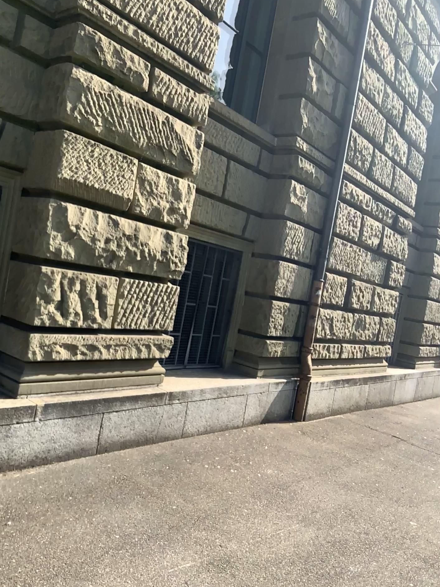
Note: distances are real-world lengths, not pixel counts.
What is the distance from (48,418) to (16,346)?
2.00ft

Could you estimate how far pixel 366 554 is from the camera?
351 cm

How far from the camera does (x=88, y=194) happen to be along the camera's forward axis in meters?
3.94

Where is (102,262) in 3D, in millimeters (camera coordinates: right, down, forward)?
(-974, -260, 4151)

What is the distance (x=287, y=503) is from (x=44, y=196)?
311cm

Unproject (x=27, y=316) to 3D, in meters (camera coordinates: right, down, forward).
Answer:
(-1.50, 0.17, 3.90)

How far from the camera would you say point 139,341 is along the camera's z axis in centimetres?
460

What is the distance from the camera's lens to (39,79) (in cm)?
385

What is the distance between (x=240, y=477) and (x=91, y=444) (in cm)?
131

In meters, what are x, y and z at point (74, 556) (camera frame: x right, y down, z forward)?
(-0.80, 1.44, 2.75)

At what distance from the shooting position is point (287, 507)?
4007 mm

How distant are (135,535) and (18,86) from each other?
328cm

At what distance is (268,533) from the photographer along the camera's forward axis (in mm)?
3522

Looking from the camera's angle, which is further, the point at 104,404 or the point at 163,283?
the point at 163,283

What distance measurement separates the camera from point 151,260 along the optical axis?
457 cm

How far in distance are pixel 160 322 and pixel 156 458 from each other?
124 centimetres

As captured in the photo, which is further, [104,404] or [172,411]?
[172,411]

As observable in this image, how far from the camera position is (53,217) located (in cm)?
380

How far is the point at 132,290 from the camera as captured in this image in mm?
4447

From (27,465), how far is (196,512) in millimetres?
1301
